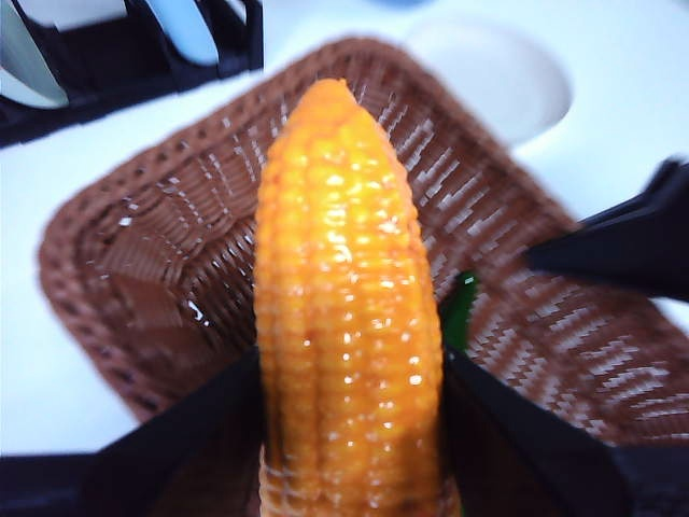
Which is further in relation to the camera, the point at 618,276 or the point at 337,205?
the point at 618,276

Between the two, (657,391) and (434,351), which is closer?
(434,351)

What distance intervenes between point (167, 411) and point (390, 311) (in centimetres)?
4.9

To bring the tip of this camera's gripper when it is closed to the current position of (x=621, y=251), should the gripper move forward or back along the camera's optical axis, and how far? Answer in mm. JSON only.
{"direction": "forward", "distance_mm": 72}

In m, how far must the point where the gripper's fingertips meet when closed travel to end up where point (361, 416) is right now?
0.027

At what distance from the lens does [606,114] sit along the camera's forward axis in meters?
0.579

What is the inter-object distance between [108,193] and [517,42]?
547 millimetres

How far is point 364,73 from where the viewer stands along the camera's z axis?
0.270 metres

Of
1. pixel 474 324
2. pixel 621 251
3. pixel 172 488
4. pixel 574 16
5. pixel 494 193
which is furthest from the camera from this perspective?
pixel 574 16

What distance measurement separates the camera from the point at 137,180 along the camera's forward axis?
0.230m

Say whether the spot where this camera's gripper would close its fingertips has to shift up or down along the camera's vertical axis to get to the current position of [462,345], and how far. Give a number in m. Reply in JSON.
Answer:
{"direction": "down", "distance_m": 0.028}

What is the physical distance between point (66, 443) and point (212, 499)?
298 millimetres

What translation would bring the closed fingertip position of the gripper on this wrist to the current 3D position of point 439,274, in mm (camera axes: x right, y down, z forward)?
(57, -17, 187)

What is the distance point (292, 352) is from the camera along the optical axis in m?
0.110

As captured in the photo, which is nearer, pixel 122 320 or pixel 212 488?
pixel 212 488

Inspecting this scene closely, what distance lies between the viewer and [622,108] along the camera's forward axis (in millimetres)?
591

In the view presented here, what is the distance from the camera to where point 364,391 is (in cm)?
10.7

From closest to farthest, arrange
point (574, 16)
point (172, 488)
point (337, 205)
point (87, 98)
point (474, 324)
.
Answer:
point (172, 488) < point (337, 205) < point (474, 324) < point (87, 98) < point (574, 16)

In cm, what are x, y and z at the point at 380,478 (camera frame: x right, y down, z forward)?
(0.6, 4.8, 10.6)

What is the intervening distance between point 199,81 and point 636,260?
0.445 meters

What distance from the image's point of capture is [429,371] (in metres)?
0.112

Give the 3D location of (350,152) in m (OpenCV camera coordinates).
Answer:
(-0.001, -0.025, 0.116)

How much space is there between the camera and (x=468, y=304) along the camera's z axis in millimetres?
309

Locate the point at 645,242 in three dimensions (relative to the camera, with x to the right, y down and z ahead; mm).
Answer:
(117, -7, 197)

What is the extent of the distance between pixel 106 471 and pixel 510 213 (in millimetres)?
232

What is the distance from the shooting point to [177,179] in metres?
0.245

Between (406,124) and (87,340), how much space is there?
0.192m
